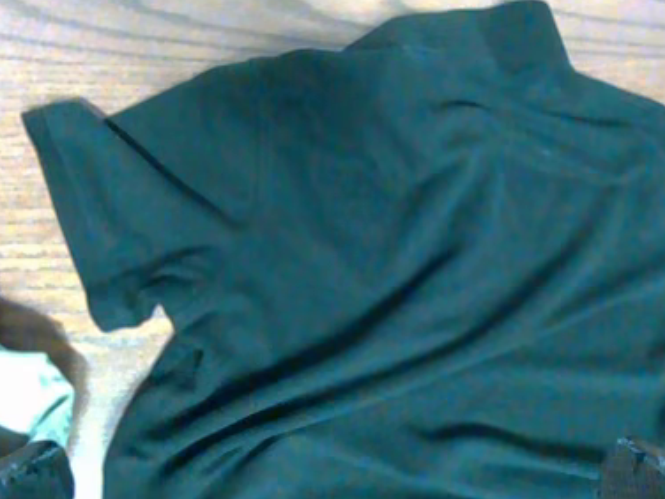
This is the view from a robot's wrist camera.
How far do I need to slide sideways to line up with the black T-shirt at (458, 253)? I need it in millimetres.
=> Right by 87 millimetres.
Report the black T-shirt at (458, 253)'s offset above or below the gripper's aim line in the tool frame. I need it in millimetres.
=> Down by 102 millimetres.
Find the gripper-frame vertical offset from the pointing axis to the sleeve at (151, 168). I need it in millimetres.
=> Down by 37 millimetres.
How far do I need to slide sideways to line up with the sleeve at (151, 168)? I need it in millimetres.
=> Left by 123 millimetres.
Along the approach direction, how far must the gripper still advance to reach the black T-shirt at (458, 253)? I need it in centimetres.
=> Approx. 30.5 centimetres.
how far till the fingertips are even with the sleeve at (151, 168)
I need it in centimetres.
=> Approx. 29.7 centimetres.
